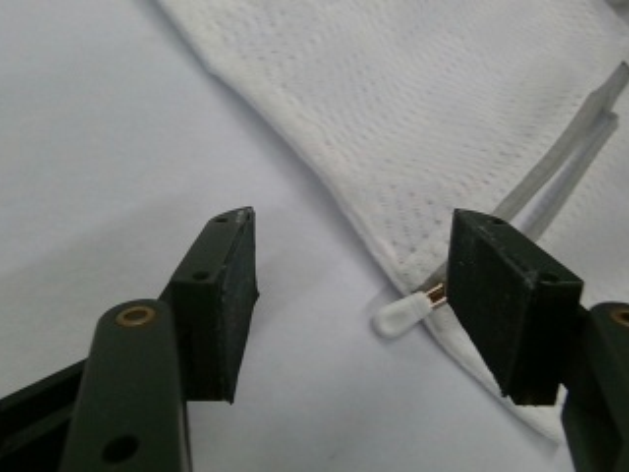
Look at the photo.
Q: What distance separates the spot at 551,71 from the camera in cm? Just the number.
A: 25.0
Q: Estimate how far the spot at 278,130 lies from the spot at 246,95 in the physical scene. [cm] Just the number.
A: 1.9
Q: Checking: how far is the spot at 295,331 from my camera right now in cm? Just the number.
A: 13.8
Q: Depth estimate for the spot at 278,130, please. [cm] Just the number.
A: 16.5
